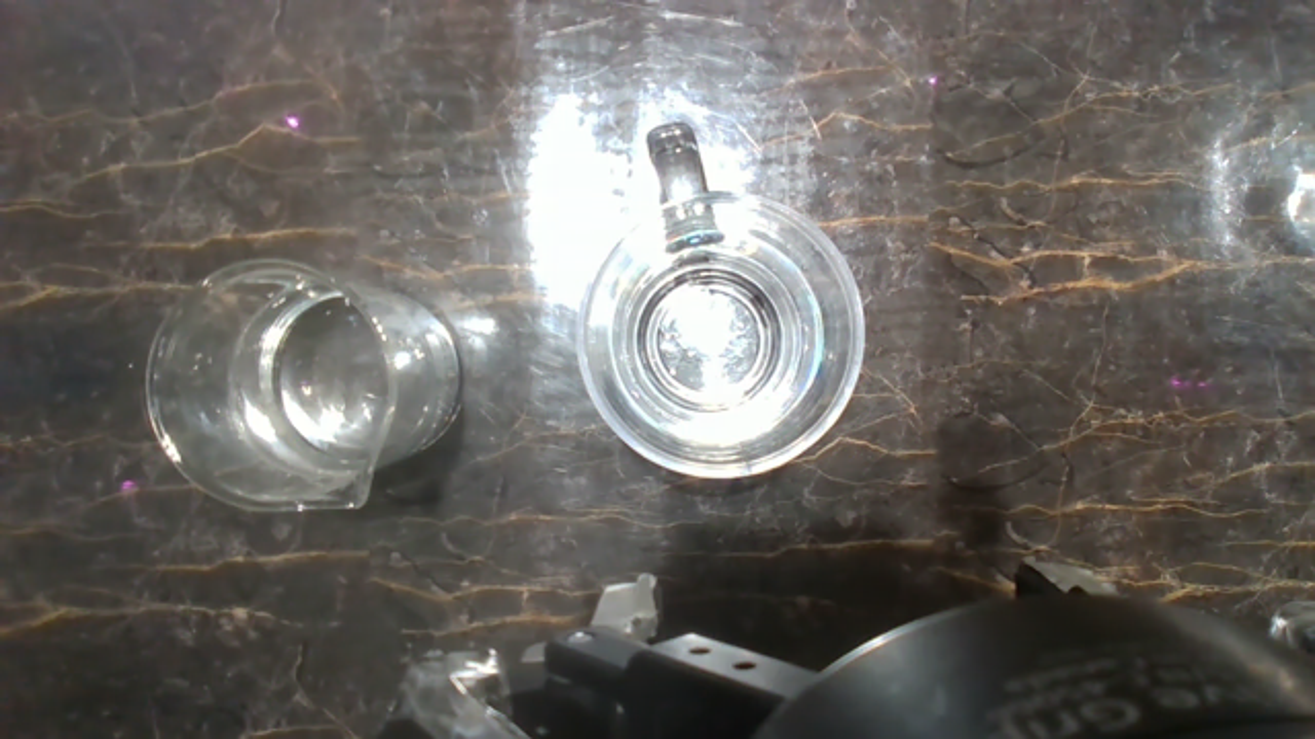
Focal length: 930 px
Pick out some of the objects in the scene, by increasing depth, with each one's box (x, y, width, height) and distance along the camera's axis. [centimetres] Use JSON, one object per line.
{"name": "clear glass mug", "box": [146, 261, 314, 250], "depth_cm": 39.2}
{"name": "clear glass mug", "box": [577, 123, 288, 355], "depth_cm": 41.6}

